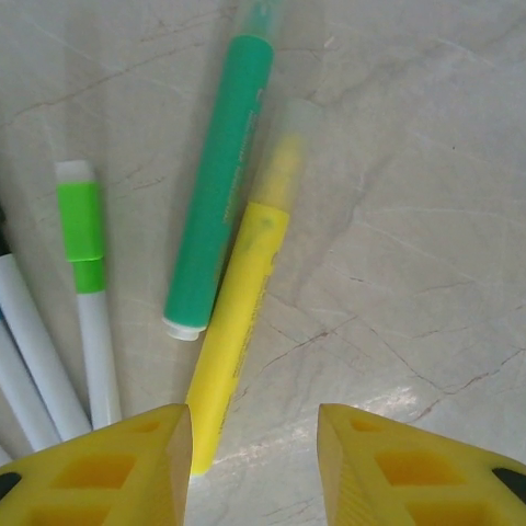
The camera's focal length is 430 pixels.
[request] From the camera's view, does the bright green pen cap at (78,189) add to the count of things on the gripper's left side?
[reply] Yes.
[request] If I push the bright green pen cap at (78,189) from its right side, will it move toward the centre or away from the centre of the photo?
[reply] Away from the centre.
